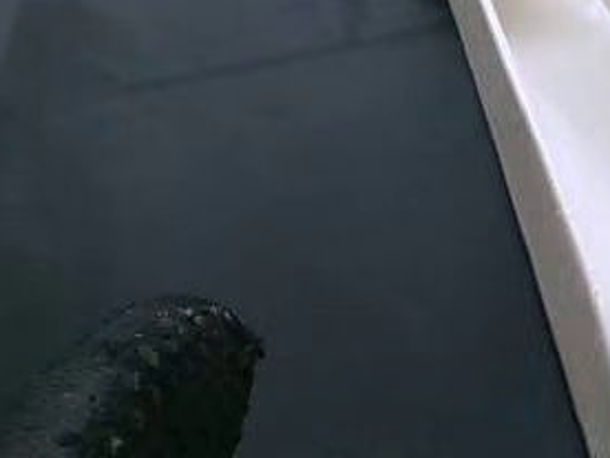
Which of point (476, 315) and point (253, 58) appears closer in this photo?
point (476, 315)

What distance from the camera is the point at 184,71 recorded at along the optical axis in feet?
1.129

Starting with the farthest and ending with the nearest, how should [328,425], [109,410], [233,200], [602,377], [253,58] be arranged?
[253,58]
[233,200]
[328,425]
[602,377]
[109,410]

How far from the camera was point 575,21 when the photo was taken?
0.299 meters

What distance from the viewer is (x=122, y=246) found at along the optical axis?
10.24 inches

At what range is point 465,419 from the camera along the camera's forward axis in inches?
7.20

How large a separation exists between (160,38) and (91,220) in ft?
0.400

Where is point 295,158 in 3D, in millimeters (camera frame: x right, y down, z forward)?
(-3, -22, 283)

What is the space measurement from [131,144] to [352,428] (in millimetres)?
151

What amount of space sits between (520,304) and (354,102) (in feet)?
0.385

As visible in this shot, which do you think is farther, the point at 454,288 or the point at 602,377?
the point at 454,288

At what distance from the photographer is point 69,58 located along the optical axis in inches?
14.57

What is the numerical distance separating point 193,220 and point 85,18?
0.561 feet

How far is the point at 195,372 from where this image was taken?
0.090 meters

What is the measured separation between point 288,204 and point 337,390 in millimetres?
79

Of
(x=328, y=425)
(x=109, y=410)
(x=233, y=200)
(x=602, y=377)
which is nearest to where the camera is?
(x=109, y=410)

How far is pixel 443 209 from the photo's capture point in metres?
0.249

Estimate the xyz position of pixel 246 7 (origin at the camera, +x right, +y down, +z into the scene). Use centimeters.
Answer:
(-2.3, -9.1, 38.5)

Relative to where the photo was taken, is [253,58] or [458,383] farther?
[253,58]

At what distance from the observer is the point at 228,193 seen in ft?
0.895

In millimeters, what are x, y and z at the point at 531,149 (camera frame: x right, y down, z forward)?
(50, -18, 198)

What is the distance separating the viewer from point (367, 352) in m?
0.206

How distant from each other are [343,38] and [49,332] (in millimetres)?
167
